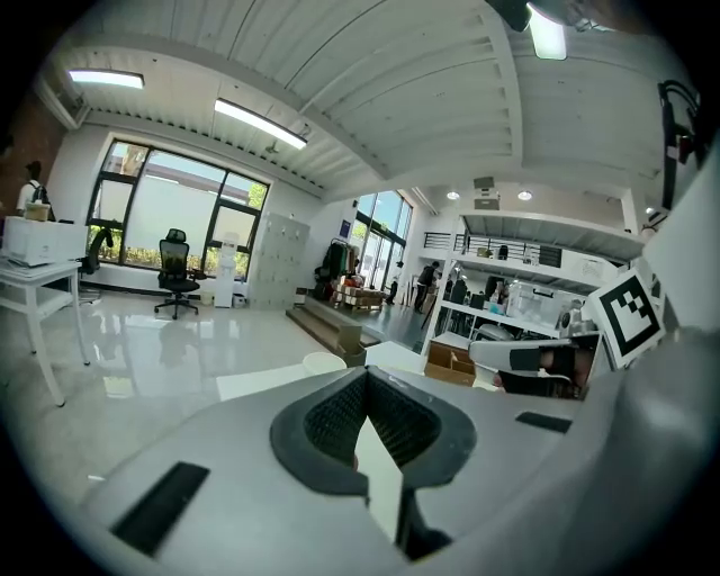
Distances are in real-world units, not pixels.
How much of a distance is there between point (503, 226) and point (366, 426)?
6.140ft

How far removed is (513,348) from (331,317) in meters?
2.900

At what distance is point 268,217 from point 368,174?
192.8 cm

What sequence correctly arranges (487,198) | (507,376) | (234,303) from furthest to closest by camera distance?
(234,303)
(487,198)
(507,376)

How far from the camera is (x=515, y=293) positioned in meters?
1.098

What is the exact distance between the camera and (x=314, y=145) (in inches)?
83.56

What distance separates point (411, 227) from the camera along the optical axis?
5706mm

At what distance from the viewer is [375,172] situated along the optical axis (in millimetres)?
2327

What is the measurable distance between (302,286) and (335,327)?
1.749 metres

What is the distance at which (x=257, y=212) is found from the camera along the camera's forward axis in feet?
9.913

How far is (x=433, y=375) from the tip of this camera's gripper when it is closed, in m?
0.565

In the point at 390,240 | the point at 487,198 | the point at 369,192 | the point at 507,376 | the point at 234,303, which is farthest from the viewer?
the point at 390,240

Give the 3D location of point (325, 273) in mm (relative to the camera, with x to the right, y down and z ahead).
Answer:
(-836, -251, 3718)

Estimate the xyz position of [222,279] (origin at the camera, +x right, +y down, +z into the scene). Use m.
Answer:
(-2.331, -0.092, 2.334)

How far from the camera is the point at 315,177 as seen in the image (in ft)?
10.309

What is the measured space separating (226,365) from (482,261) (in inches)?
95.70

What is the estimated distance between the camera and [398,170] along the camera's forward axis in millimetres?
2375

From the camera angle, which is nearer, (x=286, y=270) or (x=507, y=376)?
(x=507, y=376)

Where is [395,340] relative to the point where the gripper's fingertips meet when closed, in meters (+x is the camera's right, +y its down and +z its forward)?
(0.433, 0.704, 2.127)

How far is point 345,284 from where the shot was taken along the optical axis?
148.21 inches

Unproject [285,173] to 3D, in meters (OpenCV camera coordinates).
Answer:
(-1.586, -2.270, 2.912)

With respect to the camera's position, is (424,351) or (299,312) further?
(299,312)

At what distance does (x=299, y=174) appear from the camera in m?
3.101

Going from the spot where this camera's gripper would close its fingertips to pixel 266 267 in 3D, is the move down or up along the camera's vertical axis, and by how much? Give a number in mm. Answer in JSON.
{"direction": "up", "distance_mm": 375}

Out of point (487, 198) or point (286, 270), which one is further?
point (286, 270)

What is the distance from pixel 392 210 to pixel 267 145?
4352 mm

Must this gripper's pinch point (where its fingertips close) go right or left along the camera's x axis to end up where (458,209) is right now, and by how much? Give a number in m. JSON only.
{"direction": "right", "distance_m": 0.848}
